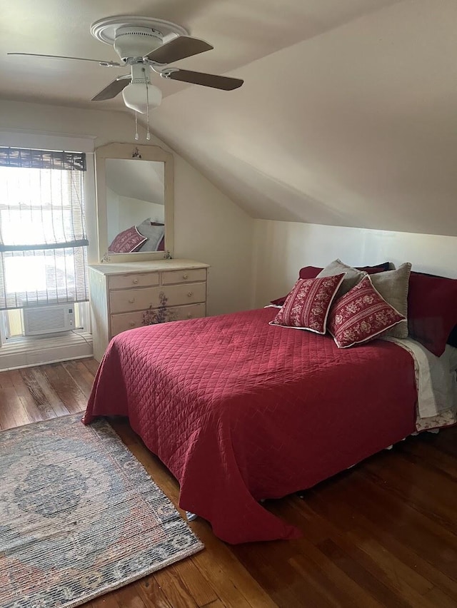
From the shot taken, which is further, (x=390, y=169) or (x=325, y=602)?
(x=390, y=169)

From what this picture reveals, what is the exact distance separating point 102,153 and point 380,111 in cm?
249

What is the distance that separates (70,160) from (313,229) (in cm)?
214

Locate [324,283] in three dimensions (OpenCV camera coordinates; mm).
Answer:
(624, -132, 3057)

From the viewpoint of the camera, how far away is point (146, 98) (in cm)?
199

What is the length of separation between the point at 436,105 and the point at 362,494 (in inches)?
73.8

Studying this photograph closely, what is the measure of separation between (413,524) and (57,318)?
3.16m

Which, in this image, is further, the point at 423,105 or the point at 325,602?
the point at 423,105

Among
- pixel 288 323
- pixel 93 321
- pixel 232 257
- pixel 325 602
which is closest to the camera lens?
pixel 325 602

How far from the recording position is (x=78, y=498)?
7.55ft

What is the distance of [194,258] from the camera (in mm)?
4645

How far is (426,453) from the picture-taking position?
2748mm

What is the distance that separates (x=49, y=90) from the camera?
3.20 metres

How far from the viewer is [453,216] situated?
2.86 meters

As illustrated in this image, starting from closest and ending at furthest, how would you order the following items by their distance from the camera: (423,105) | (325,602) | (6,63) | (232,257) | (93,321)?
(325,602), (423,105), (6,63), (93,321), (232,257)

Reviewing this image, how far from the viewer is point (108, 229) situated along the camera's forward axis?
4102 mm

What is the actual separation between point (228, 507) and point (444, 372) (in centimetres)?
159

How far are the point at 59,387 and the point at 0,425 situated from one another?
64cm

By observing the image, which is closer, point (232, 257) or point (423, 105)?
point (423, 105)

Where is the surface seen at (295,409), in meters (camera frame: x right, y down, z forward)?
(0.31, 0.49, 2.21)

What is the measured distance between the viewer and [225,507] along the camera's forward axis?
6.60ft

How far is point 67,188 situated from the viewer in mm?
3891

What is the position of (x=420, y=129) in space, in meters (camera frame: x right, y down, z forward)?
(0.93, -0.84, 2.28)
